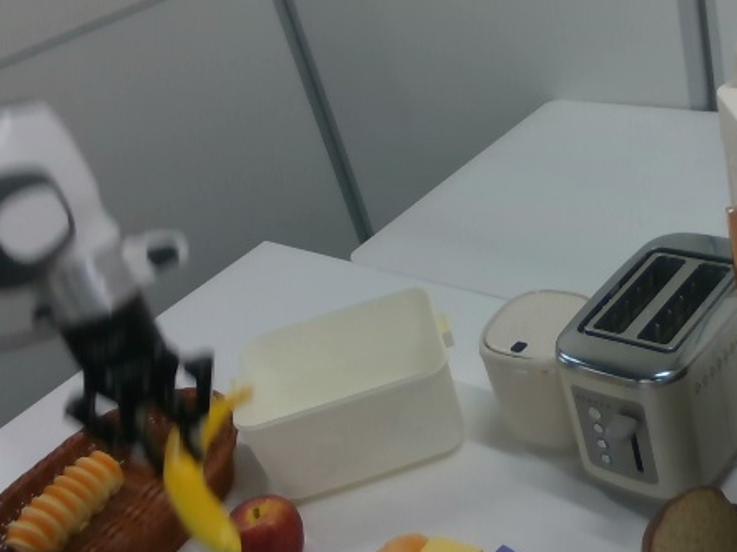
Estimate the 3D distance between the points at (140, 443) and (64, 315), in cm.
14.9
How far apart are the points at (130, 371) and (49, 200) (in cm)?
18.7
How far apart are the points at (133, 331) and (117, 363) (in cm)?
3.0
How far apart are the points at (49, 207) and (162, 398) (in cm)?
21.1
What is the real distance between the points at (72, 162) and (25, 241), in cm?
9.9
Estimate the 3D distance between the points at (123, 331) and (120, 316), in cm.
1.3
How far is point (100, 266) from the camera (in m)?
0.831
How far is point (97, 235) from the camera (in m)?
0.830
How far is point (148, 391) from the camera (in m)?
0.893
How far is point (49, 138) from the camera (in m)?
0.798
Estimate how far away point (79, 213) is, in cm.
81.8
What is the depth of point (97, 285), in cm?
83.1
